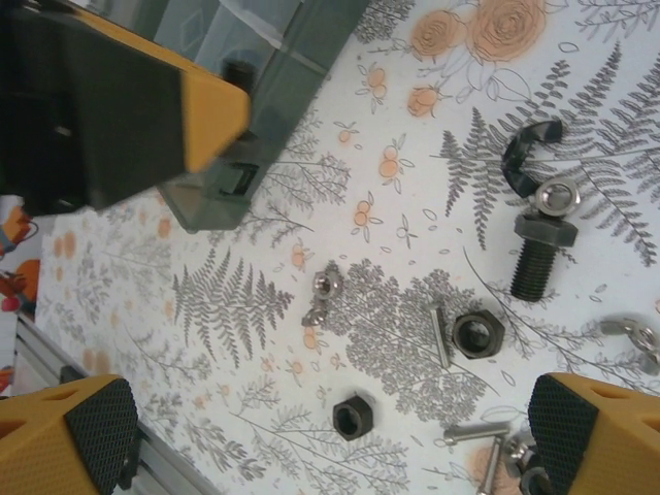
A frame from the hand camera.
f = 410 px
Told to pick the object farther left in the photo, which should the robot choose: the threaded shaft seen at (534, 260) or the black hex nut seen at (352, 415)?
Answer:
the black hex nut
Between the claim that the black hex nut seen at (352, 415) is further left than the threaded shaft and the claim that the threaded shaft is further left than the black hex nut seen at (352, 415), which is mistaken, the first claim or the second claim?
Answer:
the second claim
